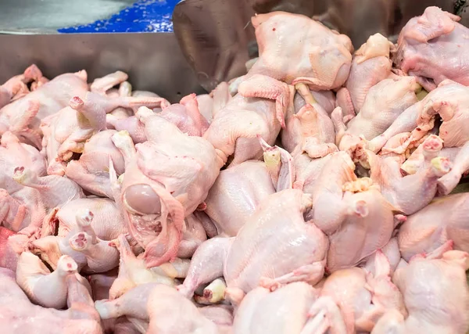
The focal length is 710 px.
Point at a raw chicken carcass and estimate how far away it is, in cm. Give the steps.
Position in the image: (164, 187)
Edges: (147, 265), (177, 127)
Apparent size = √((177 - 147)² + (265 - 127)²) = 141 px
True size ≈ 22.0 cm
Distance from the camera = focal length × true size / apparent size = 710 × 22.0 / 141 = 110.8 cm
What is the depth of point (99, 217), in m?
1.204
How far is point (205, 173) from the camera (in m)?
1.135
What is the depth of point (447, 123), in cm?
111.4
